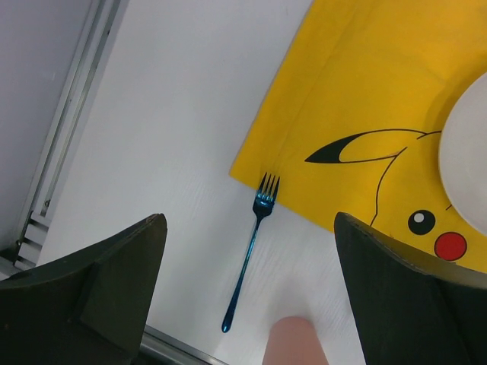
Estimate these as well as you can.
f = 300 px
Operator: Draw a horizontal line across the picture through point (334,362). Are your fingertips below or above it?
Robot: above
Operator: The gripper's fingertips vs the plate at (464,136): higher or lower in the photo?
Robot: lower
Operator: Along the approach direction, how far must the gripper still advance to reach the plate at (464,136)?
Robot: 6.3 inches
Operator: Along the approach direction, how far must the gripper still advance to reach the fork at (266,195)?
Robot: 5.3 inches
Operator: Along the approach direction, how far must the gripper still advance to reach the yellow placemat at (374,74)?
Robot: 8.7 inches
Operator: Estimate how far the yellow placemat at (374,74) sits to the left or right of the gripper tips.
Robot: 5.4 inches right
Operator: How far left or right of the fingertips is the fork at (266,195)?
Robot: 0.8 inches right
